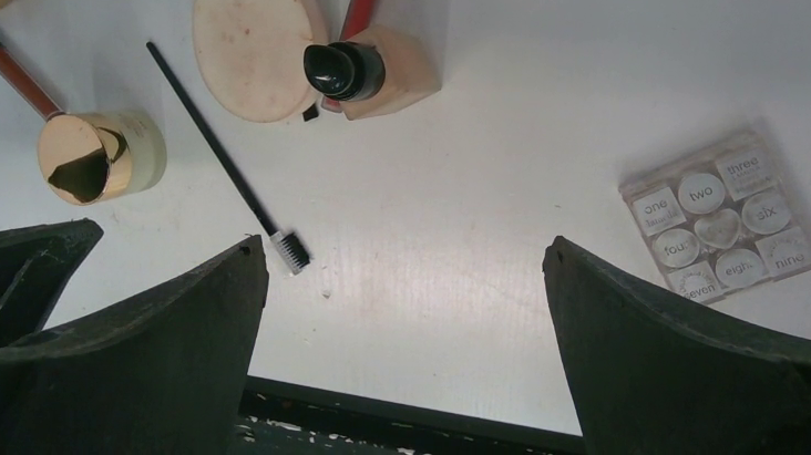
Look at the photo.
Question: Relative to the TCP, is the small palette off to the right? (yes/no)
Answer: yes

Question: Where does the thin black brush at 290,249 sit, left or right, with respect to the gripper? Tell me briefly.
Answer: Left, judging by the image.

Question: What's the camera depth reading for the small palette? Answer in a sentence.
Answer: It's about 8.9 inches away.

Question: How far forward, along the gripper's axis, is the thin black brush at 290,249 from the tips of the jaws? Tell me briefly.
Answer: Estimated 3.2 inches.

